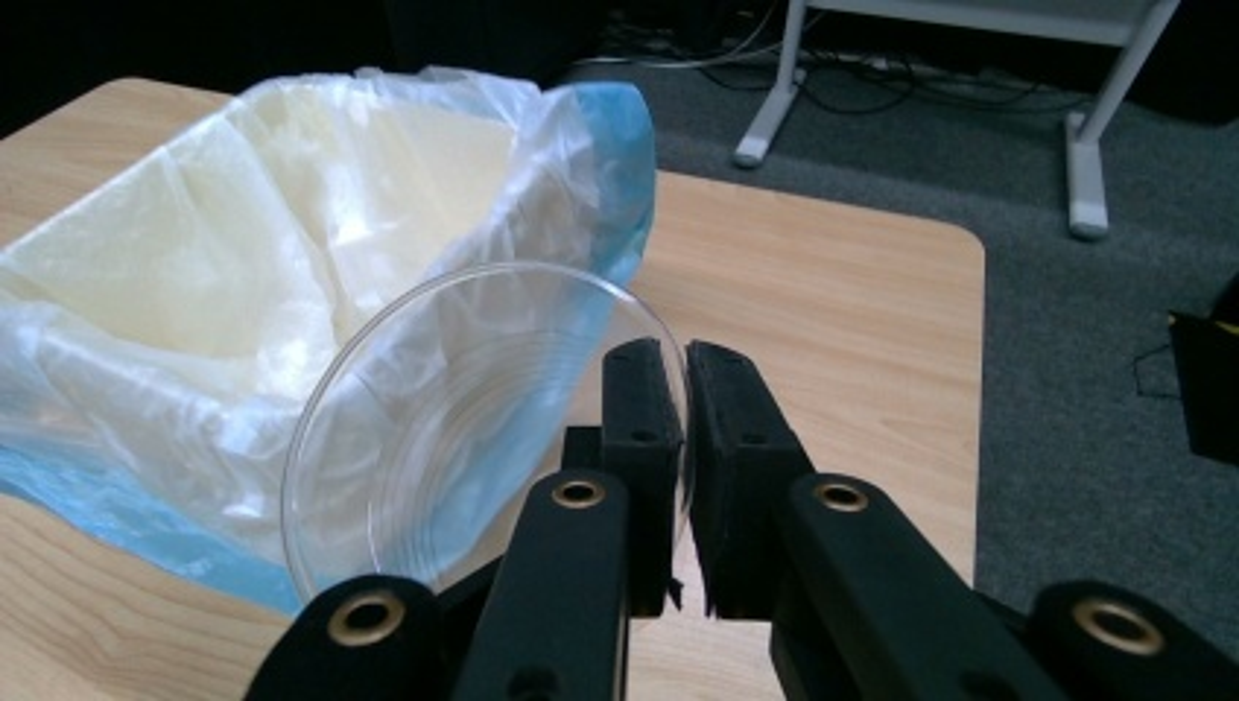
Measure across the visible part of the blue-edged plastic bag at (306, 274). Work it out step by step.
Actual size ≈ 21.9 cm
Edge pixels: (62, 514), (504, 80)
Size in the image = sqrt((504 - 62)^2 + (514 - 80)^2) = 619 px
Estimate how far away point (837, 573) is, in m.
0.06
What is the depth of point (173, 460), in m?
0.18
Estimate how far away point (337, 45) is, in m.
1.31
